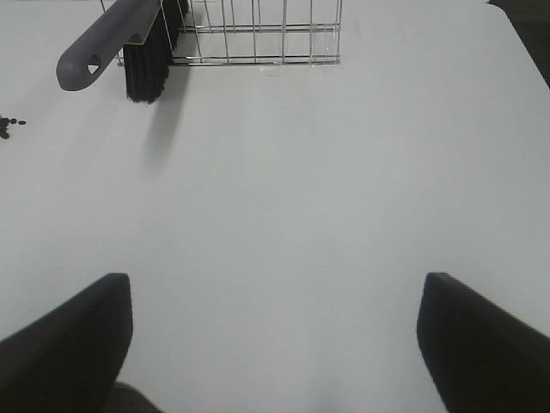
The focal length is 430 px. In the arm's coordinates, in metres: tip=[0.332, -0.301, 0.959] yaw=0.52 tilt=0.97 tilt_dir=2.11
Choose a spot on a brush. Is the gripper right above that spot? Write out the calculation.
Brush: at (113, 38)
Going straight down, the gripper lands: below the image
Error right in the image ≈ -0.151 m
Error up in the image ≈ 0.310 m
Image right, in the arm's axes = (cos(yaw), sin(yaw)) = (cos(0.52), sin(0.52)) = (0.868, 0.497)
Image up, in the arm's axes = (-sin(yaw), cos(yaw)) = (-0.497, 0.868)
Move = error right · image right + error up · image up = -0.151 · (0.868, 0.497) + 0.310 · (-0.497, 0.868) = (-0.285, 0.194) m
Target = tip + move = (0.332, -0.301) + (-0.285, 0.194) = (0.047, -0.107) m
Length of the move = √((-0.285)² + 0.194²) = 0.345 m
Lined up (within 0.02 m)? 0.345 ≥ 0.02, so no
